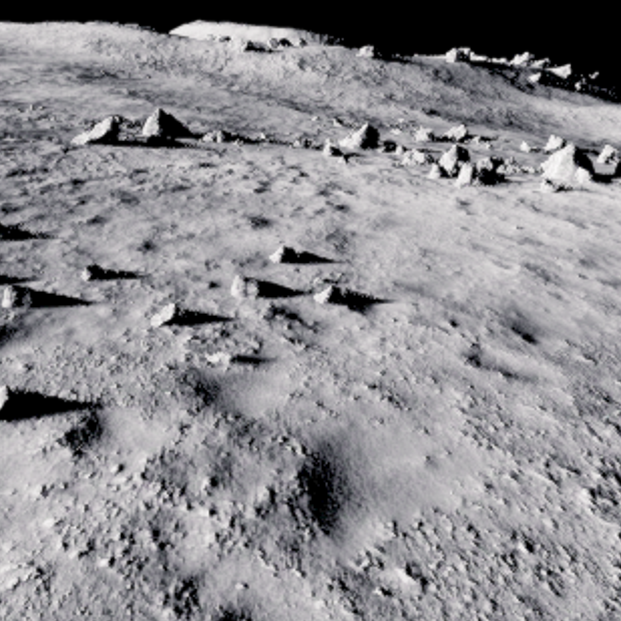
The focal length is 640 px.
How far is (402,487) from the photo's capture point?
4.82 meters

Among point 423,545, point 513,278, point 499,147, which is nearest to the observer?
point 423,545

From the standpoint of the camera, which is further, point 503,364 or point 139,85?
point 139,85

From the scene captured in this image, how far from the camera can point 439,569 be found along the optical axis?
408cm

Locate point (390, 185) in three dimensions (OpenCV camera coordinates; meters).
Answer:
(2.35, -3.72, 18.67)

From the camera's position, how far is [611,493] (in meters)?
4.92

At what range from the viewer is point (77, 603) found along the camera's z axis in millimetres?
3612

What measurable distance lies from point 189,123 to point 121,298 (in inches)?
1299

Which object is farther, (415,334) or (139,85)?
(139,85)

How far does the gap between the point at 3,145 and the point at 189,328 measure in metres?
19.1

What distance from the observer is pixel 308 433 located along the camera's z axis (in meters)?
5.39

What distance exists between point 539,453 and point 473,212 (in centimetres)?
1015

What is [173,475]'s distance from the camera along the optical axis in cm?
474

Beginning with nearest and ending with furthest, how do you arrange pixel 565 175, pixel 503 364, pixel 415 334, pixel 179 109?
pixel 503 364 < pixel 415 334 < pixel 565 175 < pixel 179 109

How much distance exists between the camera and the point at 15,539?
4.03 metres

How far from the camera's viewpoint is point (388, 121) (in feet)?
184

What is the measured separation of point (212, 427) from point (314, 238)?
6846 millimetres

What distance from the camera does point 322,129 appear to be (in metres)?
43.8

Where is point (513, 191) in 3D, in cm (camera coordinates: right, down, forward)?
(564, -337, 1781)

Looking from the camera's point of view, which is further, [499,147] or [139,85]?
[139,85]

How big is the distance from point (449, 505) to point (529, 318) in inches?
165

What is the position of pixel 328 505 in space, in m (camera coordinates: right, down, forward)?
(0.12, 1.31, 4.56)

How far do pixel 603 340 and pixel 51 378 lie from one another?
20.0ft
